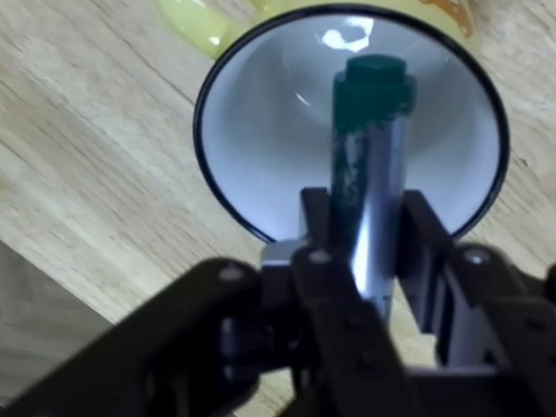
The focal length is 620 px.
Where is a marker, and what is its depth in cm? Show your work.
Pixel: (377, 145)
Opposite edges: (331, 181), (403, 189)
Apparent size = sqrt((403 - 331)**2 + (189 - 181)**2) = 72 px
Real size ~ 1.7 cm
Distance = focal length * real size / apparent size = 620 * 1.7 / 72 = 14.6 cm
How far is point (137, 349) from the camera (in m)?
0.099
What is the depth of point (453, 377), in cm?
9.6
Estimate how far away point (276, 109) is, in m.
0.243
